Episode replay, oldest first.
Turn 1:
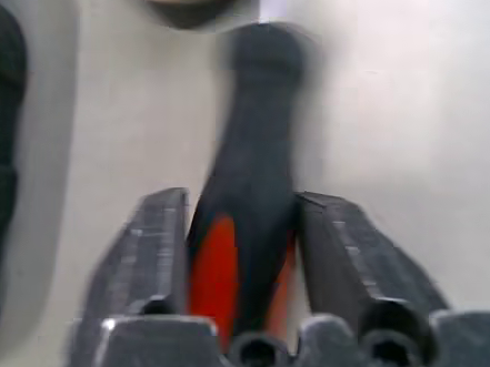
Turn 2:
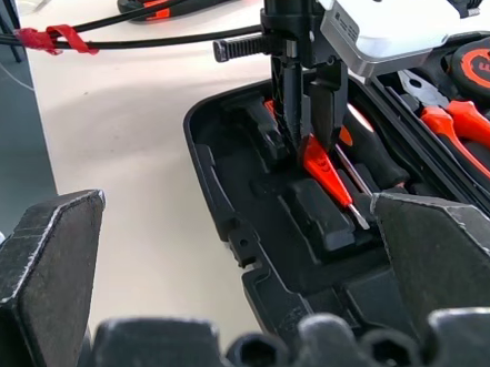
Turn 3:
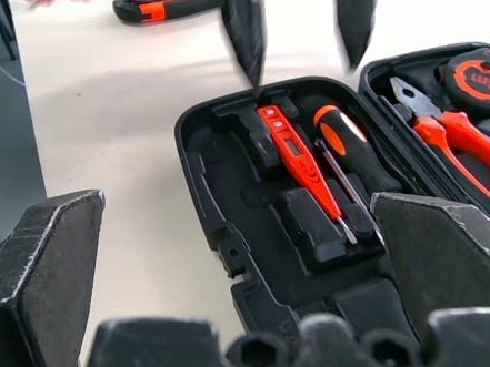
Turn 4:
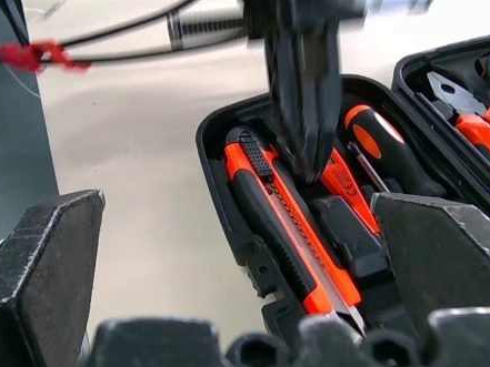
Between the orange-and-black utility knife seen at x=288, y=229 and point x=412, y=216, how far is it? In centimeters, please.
15.4 cm.
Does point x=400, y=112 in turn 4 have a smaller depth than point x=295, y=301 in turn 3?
Nope.
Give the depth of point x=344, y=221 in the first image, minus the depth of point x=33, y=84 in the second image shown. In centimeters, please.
-28.6 cm.
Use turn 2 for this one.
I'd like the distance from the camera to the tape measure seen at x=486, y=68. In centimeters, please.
33.1 cm.
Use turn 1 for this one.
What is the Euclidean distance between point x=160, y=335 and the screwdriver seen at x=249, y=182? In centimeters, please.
4.8 cm.
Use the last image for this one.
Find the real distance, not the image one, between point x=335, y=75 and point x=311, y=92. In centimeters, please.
1.4 cm.
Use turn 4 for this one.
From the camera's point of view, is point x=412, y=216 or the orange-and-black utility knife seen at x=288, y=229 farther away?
The orange-and-black utility knife seen at x=288, y=229.
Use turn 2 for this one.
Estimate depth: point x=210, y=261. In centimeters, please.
25.7 cm.
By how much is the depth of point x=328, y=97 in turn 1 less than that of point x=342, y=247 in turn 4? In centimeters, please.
11.3 cm.
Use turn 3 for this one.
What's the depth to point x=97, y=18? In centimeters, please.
41.6 cm.
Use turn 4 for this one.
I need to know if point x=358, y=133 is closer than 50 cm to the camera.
Yep.
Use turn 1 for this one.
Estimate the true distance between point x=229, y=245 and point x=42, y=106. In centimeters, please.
9.4 cm.
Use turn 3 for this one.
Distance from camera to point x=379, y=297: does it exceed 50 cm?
Nope.
